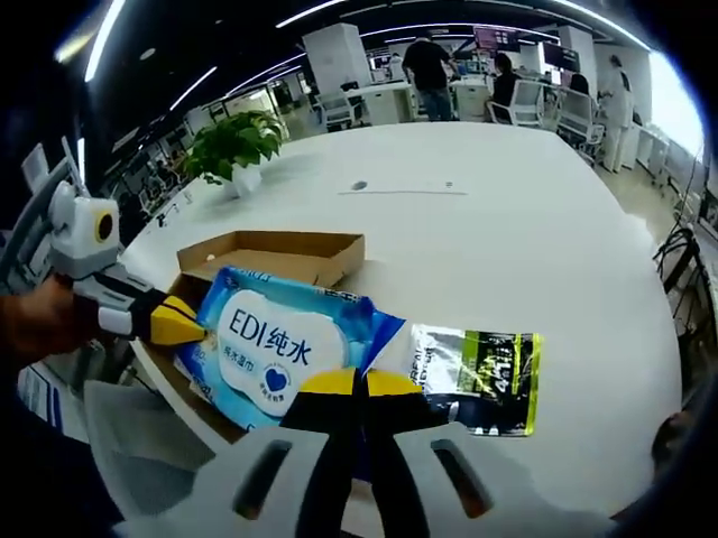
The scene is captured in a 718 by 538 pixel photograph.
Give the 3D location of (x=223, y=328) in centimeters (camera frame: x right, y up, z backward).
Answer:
(-10.3, -4.8, -15.3)

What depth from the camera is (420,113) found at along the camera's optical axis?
2483 mm

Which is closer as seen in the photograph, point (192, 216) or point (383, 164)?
point (383, 164)

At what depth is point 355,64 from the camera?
150.19 inches

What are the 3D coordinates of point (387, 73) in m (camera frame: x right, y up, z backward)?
(0.617, 4.262, -3.945)

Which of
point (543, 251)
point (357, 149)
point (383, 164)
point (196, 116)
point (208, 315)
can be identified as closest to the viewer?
point (208, 315)

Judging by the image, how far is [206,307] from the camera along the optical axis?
0.560 ft

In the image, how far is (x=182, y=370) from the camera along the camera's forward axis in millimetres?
264

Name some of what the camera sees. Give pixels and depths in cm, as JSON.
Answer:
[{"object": "white desk", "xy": [539, 214], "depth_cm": 34.3}]

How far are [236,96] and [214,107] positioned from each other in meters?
0.623

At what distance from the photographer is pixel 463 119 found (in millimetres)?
2275

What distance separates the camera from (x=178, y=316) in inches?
5.69

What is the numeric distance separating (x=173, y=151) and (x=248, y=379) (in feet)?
22.121

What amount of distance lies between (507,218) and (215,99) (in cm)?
679.7

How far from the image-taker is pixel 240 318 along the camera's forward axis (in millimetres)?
152

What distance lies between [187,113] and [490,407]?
7117mm

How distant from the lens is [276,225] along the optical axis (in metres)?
0.527

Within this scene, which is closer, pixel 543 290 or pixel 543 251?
pixel 543 290
